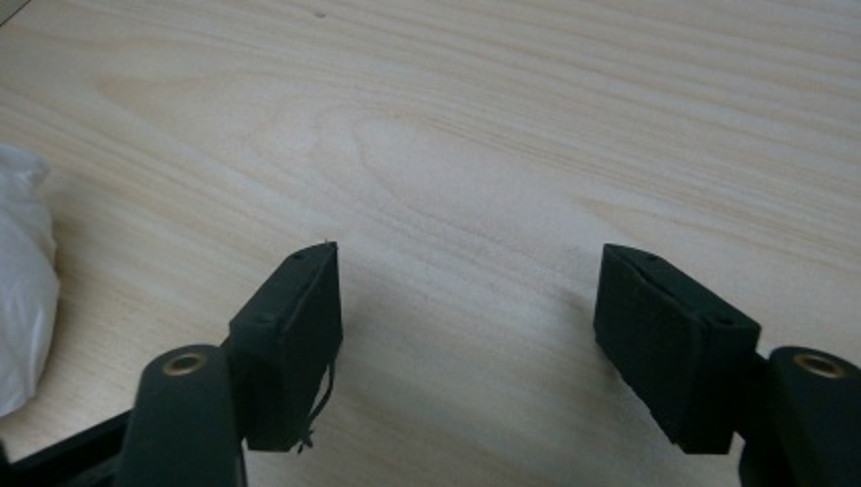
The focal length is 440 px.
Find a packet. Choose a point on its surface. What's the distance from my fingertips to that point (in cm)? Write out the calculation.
Where the fingertips would meet: at (464, 268), depth ≈ 11.2 cm
Packet: at (21, 295), depth ≈ 9.7 cm
Ahead = object depth - fingertip depth = 9.7 - 11.2 = -1.5 cm
Right of the fingertips ≈ -9.9 cm
Down from the fingertips ≈ 0.5 cm
Straight-line distance = √(ahead² + right² + down²) = √((-1.5)² + (-9.9)² + 0.5²) = 10.0 cm
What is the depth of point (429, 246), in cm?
11.7
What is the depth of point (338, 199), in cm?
12.4
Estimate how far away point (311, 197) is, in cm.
12.4
